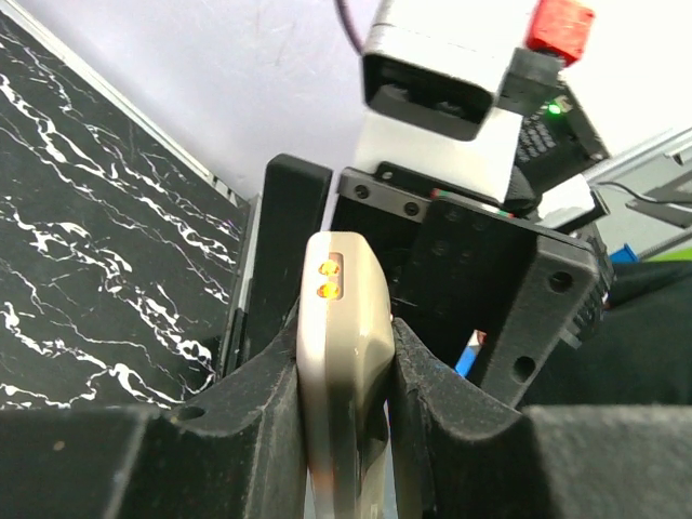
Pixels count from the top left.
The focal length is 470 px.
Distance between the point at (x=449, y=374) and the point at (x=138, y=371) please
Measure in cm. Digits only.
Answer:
41.7
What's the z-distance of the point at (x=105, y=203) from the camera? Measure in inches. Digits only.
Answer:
19.9
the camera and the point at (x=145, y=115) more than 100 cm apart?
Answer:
No
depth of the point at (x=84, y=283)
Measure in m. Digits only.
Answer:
0.438
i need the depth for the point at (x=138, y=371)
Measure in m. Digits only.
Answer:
0.441
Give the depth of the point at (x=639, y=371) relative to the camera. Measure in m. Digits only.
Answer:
1.051
